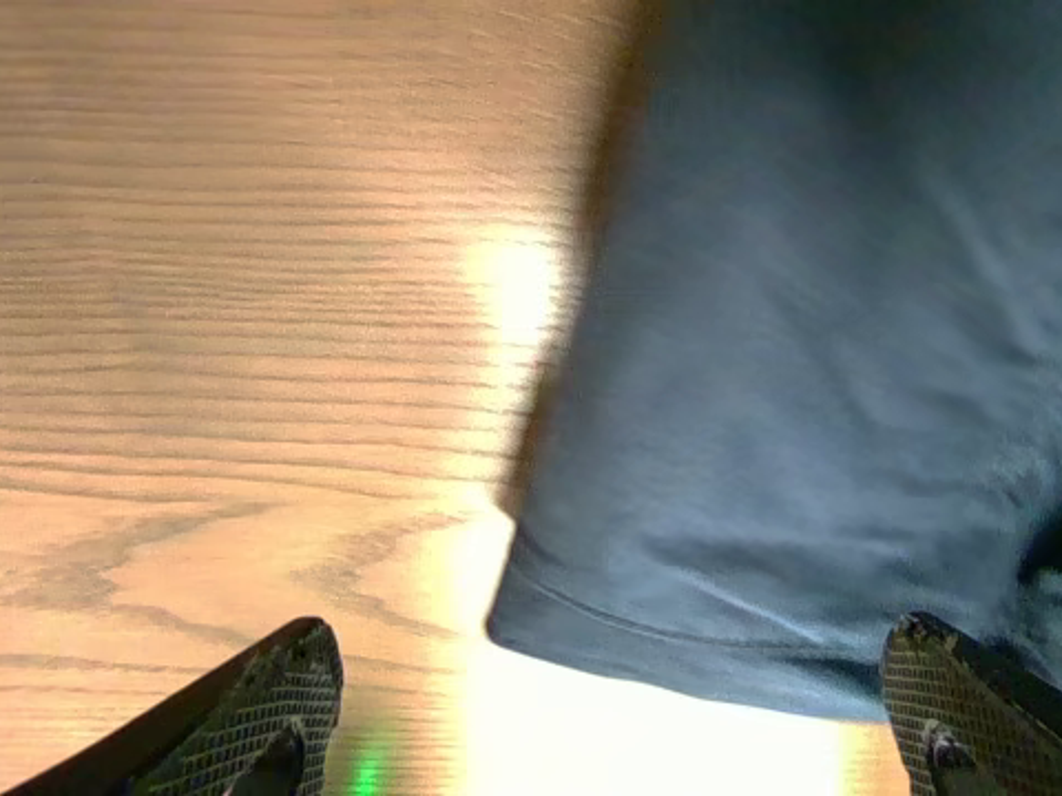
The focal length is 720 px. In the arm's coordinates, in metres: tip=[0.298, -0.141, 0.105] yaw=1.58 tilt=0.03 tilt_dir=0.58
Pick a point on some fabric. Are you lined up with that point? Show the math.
Fabric: at (941, 363)
Where the gripper would land: (603, 331)
Offset right in the image ≈ 0.094 m
Offset up in the image ≈ -0.009 m
Image right, in the arm's axes = (cos(yaw), sin(yaw)) = (cos(1.58), sin(1.58)) = (-0.009, 1.000)
Image up, in the arm's axes = (-sin(yaw), cos(yaw)) = (-1.000, -0.009)
Move = offset right × image right + offset up × image up = 0.094 × (-0.009, 1.000) + (-0.009) × (-1.000, -0.009) = (0.008, 0.094) m
Goal = tip + move = (0.298, -0.141) + (0.008, 0.094) = (0.306, -0.047) m
Length of the move = √(0.008² + 0.094²) = 0.094 m
Lined up (within 0.02 m)? 0.094 ≥ 0.02, so no
